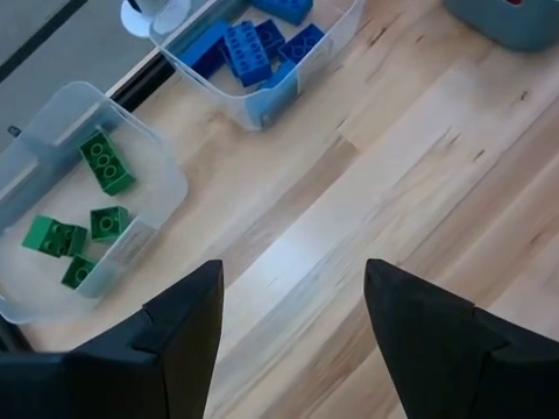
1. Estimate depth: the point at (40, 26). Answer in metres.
1.628
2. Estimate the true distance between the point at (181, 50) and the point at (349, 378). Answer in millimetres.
379
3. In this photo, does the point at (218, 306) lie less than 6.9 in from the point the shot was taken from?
Yes.
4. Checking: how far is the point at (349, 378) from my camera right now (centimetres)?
32.9
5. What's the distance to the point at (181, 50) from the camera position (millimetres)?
419
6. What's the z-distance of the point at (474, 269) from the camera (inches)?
13.5
